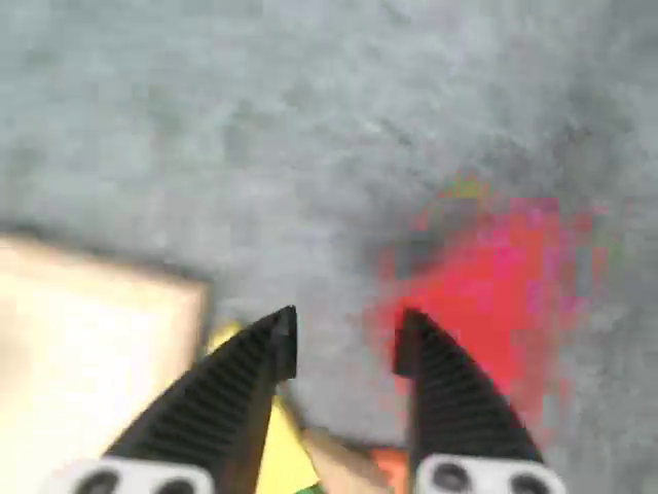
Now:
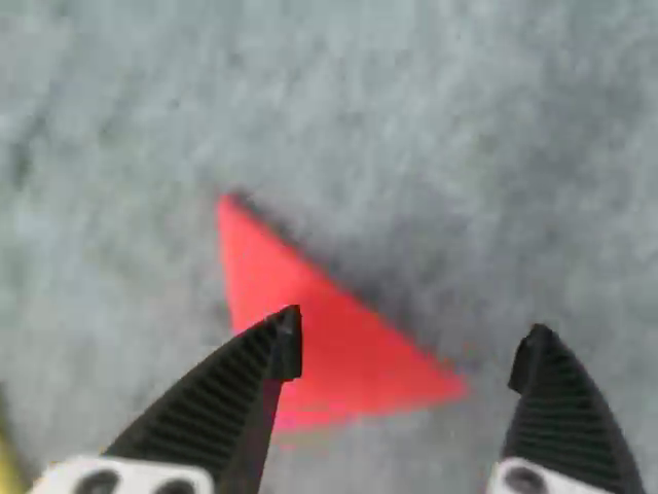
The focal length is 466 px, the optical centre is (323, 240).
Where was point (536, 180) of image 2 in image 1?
out of view
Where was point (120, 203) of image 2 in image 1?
[320, 159]
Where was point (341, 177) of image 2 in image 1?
[512, 96]
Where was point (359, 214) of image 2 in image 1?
[533, 128]
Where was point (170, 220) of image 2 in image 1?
[363, 166]
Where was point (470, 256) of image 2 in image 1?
[649, 149]
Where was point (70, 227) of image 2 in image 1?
[284, 187]
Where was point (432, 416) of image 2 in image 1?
[628, 310]
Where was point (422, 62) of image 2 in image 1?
out of view
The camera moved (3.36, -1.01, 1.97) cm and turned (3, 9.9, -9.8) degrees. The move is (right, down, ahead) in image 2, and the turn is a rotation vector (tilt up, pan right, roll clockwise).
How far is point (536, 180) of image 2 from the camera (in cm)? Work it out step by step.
In image 1: out of view, so can't triangulate
Estimated depth ~ 14.5 cm
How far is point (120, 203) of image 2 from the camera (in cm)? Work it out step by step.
In image 1: (320, 159)
Lens distortion: small
Without the rotation = (320, 159) rotated by (-3, -9.9, 9.8) degrees = (251, 177)
Parallax in x = 251 - 120 = 131 px
Pixels from centre = 251 - 323 = -72 px
Depth = (focal length * move right - pixels from centre * move ahead) / parallax = (466 * 3.36 - (-72) * 1.97) / 131 = (1565.76 - (-141.84)) / 131 = 1707.6 / 131 = 13.0 cm
